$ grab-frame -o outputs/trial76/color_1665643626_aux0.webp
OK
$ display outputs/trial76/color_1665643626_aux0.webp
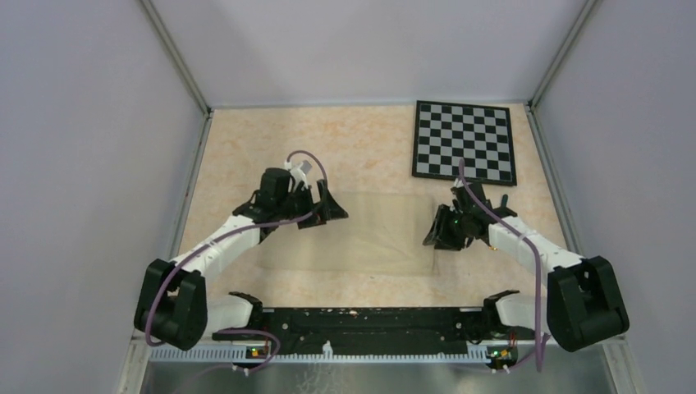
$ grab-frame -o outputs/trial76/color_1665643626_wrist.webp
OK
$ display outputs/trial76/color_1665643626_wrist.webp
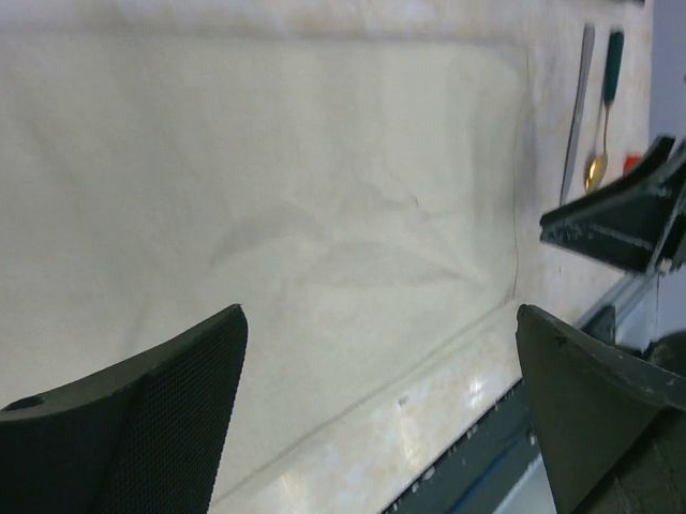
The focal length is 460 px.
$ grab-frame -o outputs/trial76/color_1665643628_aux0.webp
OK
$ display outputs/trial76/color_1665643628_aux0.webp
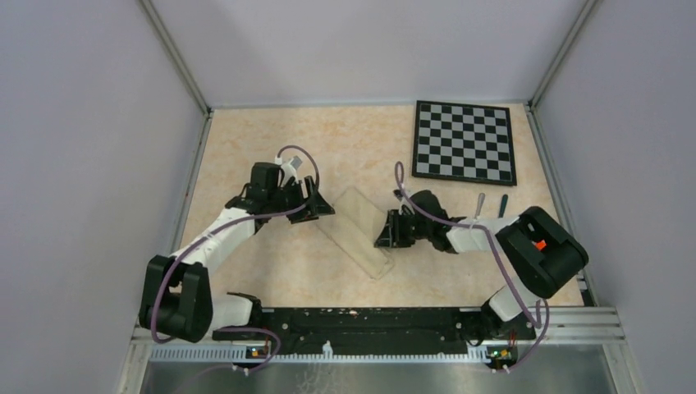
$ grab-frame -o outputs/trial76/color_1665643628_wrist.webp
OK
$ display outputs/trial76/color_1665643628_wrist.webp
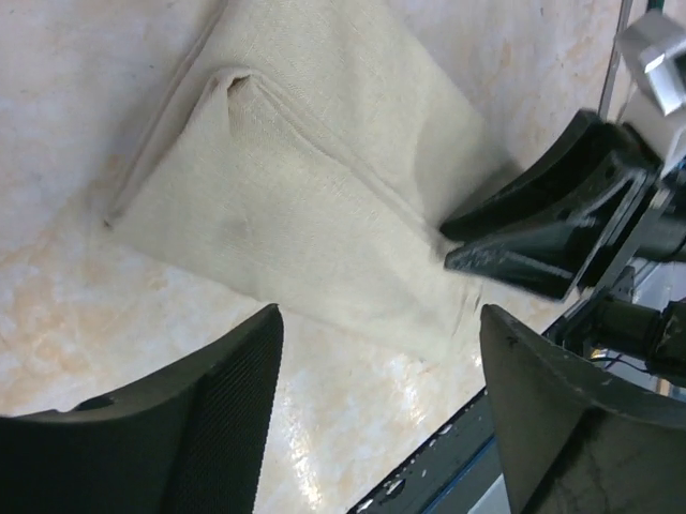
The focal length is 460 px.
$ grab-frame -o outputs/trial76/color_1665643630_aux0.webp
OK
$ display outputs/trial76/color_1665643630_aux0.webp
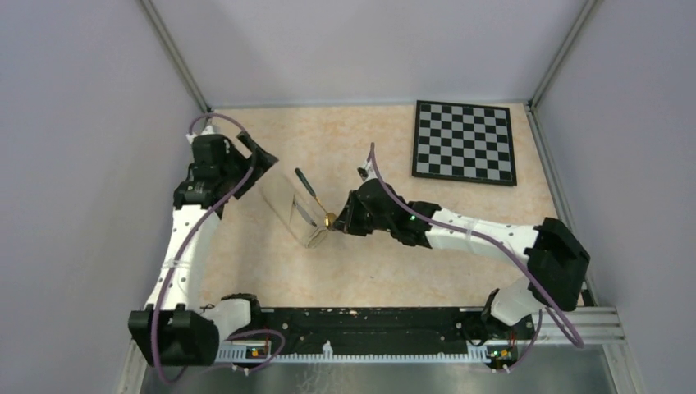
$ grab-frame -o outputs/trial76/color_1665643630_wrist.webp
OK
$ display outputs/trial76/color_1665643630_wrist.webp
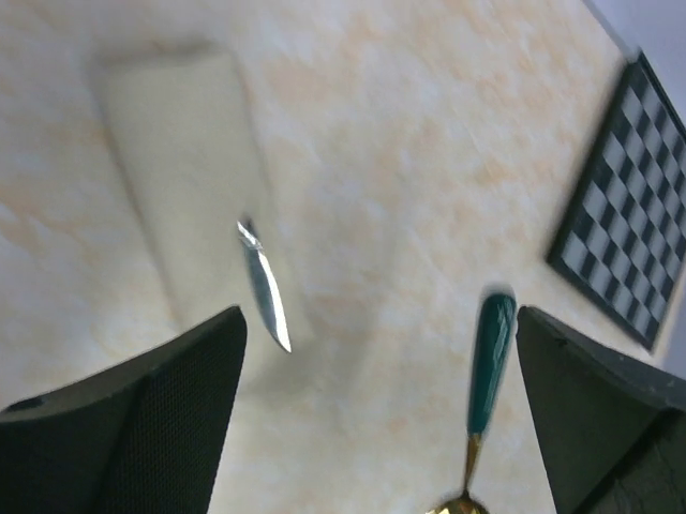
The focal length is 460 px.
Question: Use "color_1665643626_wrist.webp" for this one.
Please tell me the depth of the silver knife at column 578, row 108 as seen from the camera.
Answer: The image puts the silver knife at column 578, row 108 at a depth of 18.5 in.

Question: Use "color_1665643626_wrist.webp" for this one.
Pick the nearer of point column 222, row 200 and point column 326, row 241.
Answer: Between point column 222, row 200 and point column 326, row 241, the one closer to the camera is point column 222, row 200.

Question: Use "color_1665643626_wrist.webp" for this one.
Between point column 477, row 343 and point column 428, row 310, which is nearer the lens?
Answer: In the comparison between point column 428, row 310 and point column 477, row 343, the closer to the camera is point column 428, row 310.

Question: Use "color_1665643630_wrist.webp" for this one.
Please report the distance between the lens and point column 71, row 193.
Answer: The range from the camera to point column 71, row 193 is 11.7 in.

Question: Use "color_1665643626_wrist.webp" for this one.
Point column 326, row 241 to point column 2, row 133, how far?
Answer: Taking depth into account, point column 326, row 241 and point column 2, row 133 are 6.3 in apart.

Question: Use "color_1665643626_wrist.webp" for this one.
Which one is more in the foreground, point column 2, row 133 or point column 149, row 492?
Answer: Between point column 2, row 133 and point column 149, row 492, the lens is nearest to point column 149, row 492.

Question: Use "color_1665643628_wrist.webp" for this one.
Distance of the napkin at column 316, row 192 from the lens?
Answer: The estimated depth of the napkin at column 316, row 192 from the camera is 9.8 in.

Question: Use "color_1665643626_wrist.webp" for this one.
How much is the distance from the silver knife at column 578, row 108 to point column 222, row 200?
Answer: The 3D distance between the silver knife at column 578, row 108 and point column 222, row 200 comes to 16.1 in.

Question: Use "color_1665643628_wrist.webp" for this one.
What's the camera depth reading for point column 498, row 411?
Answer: The depth of point column 498, row 411 is 4.7 in.

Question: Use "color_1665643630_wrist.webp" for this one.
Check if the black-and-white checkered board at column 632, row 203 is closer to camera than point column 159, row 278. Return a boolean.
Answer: False

